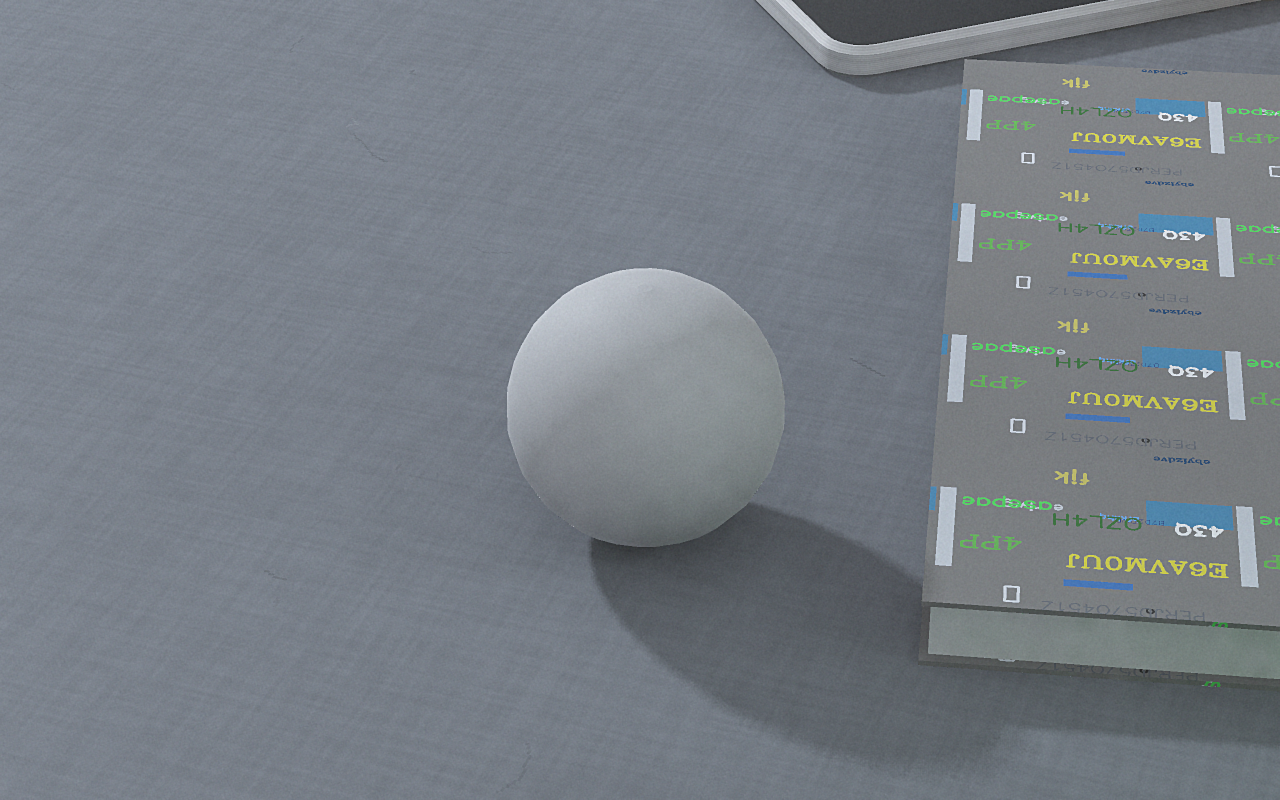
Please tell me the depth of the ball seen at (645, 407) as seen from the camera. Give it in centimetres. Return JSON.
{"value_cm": 49.8}

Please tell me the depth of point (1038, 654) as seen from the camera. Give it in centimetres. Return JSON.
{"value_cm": 49.8}

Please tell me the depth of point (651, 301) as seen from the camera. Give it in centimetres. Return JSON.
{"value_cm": 50.6}

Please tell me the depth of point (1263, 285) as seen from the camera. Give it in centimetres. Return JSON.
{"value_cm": 57.7}

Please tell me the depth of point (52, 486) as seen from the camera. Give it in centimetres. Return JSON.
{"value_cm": 54.5}

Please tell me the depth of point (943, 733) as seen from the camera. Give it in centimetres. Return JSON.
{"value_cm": 48.5}

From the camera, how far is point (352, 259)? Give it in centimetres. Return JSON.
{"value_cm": 61.3}

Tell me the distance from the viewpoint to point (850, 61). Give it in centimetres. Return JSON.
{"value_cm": 67.7}

